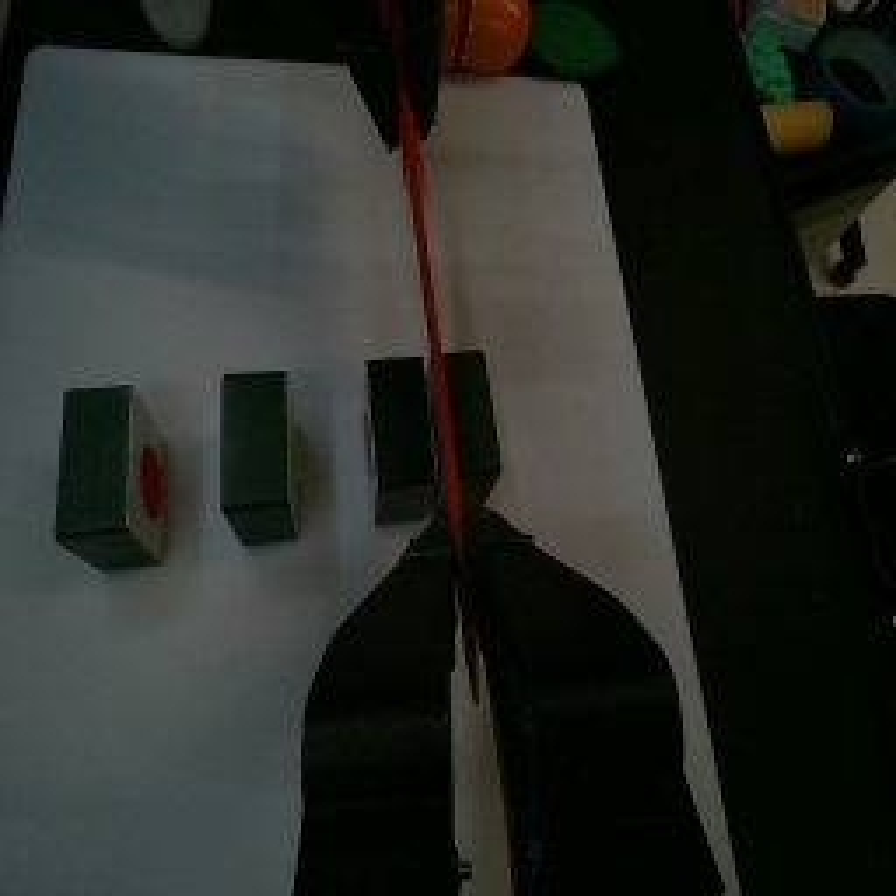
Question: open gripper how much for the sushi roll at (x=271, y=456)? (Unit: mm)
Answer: 19 millimetres

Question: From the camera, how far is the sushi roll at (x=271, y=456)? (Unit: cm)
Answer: 16.4 centimetres

